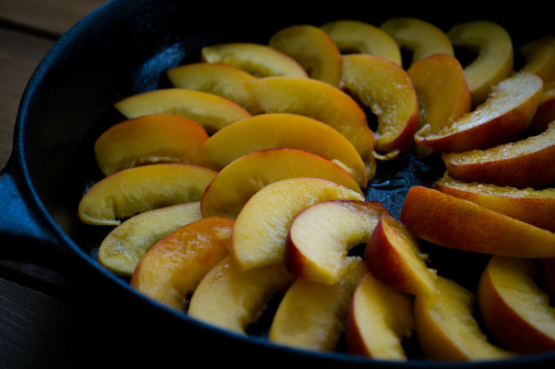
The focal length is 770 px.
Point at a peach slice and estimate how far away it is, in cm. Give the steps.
Location: (284, 138)
Endpoints: (212, 135), (374, 161)
Size in pixels = √((374 − 212)² + (161 − 135)²) = 164 px
Physical size ≈ 6.5 cm
Depth = focal length × physical size ÷ size in pixels = 770 × 6.5 ÷ 164 = 30.5 cm
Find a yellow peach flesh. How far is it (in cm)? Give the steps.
Location: (143, 236)
Endpoints: (99, 262), (199, 201)
Size in pixels = √((199 − 99)² + (262 − 201)²) = 117 px
Physical size ≈ 4.3 cm
Depth = focal length × physical size ÷ size in pixels = 770 × 4.3 ÷ 117 = 28.3 cm
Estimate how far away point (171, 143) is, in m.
0.32
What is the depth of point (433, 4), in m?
0.39
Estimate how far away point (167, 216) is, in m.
0.29
